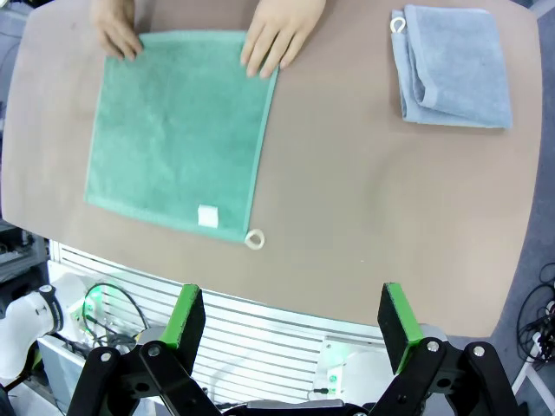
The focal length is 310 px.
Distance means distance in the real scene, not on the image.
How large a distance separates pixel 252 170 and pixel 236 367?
1.637 ft

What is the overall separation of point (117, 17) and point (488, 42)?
1.978 feet

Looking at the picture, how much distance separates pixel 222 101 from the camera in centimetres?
47.0

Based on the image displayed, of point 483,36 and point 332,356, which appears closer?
point 483,36

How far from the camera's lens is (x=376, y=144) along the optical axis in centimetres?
43.7

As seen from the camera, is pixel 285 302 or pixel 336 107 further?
pixel 285 302

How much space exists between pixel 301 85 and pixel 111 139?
14.18 inches

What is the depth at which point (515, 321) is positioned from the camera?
125.0 centimetres

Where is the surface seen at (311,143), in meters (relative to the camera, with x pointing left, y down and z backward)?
(-0.048, -0.106, -0.456)

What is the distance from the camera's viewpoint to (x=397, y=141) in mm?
430

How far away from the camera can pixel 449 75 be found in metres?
0.374

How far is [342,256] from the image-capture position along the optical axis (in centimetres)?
47.2

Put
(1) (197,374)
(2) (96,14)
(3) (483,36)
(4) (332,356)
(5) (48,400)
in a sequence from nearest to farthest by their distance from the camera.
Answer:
(3) (483,36) → (2) (96,14) → (4) (332,356) → (1) (197,374) → (5) (48,400)

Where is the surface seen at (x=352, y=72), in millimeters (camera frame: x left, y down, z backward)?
(-109, -213, -428)

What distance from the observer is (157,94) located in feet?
1.608

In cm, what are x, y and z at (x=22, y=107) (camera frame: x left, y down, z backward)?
(65.0, -27.1, -56.8)

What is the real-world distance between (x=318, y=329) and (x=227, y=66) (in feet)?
1.786

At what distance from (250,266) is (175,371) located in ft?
1.378

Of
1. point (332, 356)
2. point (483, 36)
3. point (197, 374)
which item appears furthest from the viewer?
point (197, 374)

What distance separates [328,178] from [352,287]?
0.571 ft

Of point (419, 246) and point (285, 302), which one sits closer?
point (419, 246)

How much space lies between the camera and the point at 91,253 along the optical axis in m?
0.572

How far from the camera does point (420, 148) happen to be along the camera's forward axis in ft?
1.394
